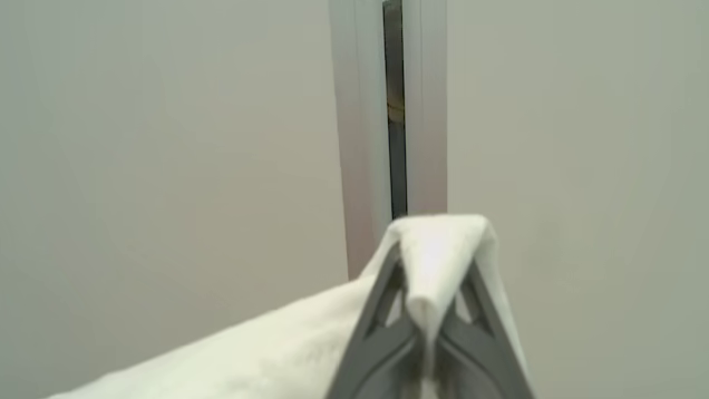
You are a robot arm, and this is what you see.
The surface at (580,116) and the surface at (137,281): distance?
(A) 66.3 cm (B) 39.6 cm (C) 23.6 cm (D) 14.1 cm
B

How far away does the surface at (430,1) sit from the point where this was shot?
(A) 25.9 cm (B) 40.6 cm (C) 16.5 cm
B

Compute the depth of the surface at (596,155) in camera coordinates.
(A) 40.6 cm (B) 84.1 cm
A

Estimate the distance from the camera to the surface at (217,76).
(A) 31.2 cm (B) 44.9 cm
B

